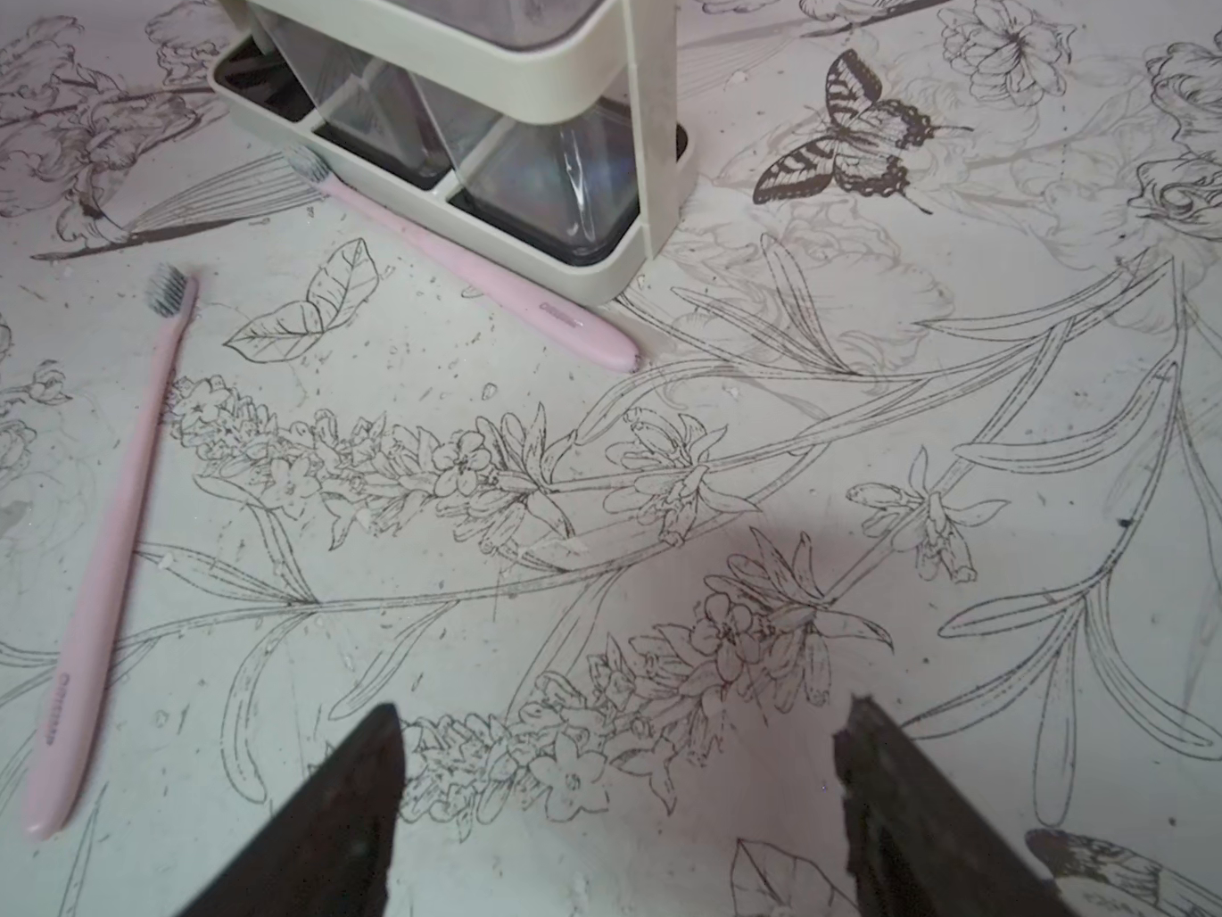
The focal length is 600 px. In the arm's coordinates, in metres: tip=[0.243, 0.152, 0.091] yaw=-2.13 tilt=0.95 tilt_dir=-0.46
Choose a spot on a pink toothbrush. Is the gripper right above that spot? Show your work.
Pink toothbrush: pixel (85, 655)
Going straight down, the gripper lands at: (661, 738)
Gap right in the picture ≈ -0.178 m
Gap up in the picture ≈ 0.019 m
Picture right, in the arm's axes = (cos(yaw), sin(yaw)) = (cos(-2.13), sin(-2.13)) = (-0.531, -0.848)
Picture up, in the arm's axes = (-sin(yaw), cos(yaw)) = (0.848, -0.531)
Move = gap right × picture right + gap up × picture up = -0.178 × (-0.531, -0.848) + 0.019 × (0.848, -0.531) = (0.111, 0.141) m
Goal = tip + move = (0.243, 0.152) + (0.111, 0.141) = (0.354, 0.293) m
Length of the move = √(0.111² + 0.141²) = 0.179 m
Lined up (within 0.02 m)? 0.179 ≥ 0.02, so no
